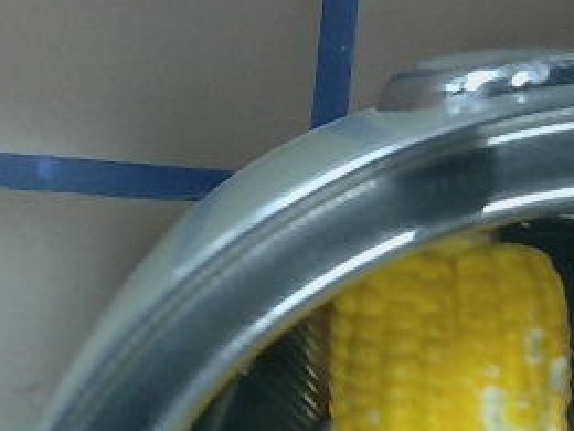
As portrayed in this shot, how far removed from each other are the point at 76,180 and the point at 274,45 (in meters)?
0.068

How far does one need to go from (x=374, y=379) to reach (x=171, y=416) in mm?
60

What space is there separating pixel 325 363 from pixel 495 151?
0.082m

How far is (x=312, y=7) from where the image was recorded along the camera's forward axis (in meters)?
0.289

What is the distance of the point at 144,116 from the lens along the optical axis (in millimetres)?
291

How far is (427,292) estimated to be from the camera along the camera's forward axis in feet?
0.676

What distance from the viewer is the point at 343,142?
16.6cm

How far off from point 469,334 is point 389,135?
0.061 metres

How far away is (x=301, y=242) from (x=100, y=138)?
0.144 m

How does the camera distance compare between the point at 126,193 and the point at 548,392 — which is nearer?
the point at 548,392

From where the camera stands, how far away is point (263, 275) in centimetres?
16.1

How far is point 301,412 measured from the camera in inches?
9.15

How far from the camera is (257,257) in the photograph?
0.526 feet

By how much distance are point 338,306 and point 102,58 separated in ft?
0.390

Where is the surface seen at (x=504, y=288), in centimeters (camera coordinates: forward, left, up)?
(20.8, -4.4, -1.5)

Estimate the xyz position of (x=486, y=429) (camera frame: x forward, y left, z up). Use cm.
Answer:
(20.8, -4.1, -4.4)

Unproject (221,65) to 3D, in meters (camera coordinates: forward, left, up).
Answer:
(0.290, 0.018, 0.043)

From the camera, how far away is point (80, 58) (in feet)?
0.949

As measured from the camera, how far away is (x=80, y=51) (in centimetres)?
28.9
